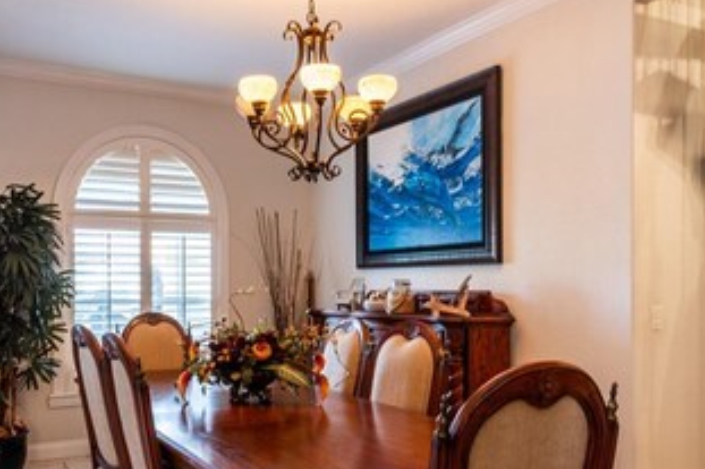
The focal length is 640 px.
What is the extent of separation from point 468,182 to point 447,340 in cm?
110

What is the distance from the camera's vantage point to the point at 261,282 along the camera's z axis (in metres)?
5.60

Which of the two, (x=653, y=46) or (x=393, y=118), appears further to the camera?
(x=393, y=118)

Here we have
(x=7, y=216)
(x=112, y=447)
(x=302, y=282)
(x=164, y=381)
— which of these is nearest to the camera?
(x=112, y=447)

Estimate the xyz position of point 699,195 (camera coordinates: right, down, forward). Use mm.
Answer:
(1769, -178, 3745)

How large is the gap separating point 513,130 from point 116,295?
3.09 m

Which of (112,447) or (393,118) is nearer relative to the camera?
(112,447)

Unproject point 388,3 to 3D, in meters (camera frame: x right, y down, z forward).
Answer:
(0.17, -1.35, 4.02)

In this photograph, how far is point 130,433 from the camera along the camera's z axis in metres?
2.14

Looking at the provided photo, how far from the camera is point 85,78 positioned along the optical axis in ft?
15.7

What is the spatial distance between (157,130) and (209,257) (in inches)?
44.5

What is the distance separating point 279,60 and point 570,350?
2808 millimetres

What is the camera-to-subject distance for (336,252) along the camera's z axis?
5.57 meters

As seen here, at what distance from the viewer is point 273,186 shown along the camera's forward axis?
5762mm

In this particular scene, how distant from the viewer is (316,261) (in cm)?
580

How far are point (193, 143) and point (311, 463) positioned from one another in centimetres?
395

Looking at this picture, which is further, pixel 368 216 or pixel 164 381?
pixel 368 216

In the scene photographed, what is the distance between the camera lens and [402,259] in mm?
4780

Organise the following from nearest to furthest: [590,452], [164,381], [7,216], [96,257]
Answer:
[590,452] → [164,381] → [7,216] → [96,257]

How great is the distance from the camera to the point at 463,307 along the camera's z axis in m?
4.00

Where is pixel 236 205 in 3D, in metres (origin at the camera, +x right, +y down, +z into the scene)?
(-1.03, -0.24, 5.53)

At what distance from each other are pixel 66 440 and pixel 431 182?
10.8 feet

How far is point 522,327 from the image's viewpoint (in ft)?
13.0
